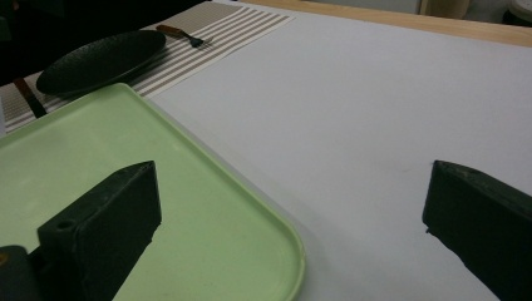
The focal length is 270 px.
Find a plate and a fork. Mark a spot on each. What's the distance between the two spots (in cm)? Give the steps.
Plate: at (101, 63), depth ≈ 46.6 cm
Fork: at (172, 31), depth ≈ 50.9 cm
Difference in the image plane ≈ 13.1 cm
Depth difference = 50.9 - 46.6 = 4.3 cm
Straight-line distance = √(difference in the image plane² + depth difference²) = √(13.1² + 4.3²) = 13.8 cm
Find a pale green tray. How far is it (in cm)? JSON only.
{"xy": [223, 253], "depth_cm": 17.9}
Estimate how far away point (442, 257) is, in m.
0.16
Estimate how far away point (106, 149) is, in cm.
28.7
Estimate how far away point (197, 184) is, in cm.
22.7
